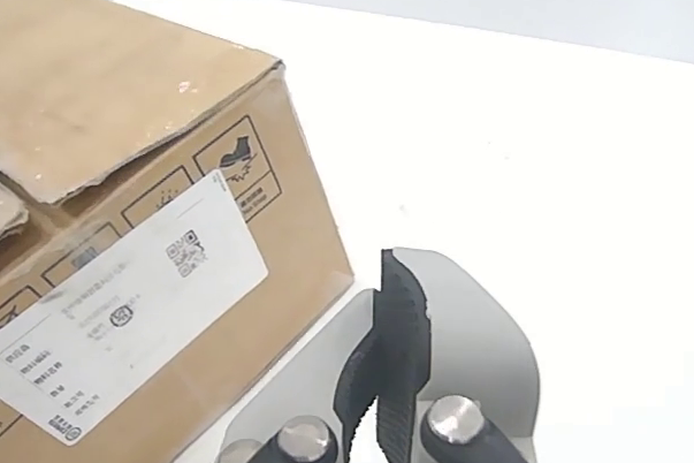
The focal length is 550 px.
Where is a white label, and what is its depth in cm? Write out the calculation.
Position in the image: (112, 305)
Endpoints: (11, 406), (248, 228)
Span in the image = √((248 - 11)² + (406 - 228)²) = 296 px
True span ≈ 12.7 cm
Distance from the camera = focal length · true span / span in the image = 550 · 12.7 / 296 = 23.6 cm
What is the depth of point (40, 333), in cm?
22.2
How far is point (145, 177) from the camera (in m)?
0.224
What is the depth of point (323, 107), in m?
0.488
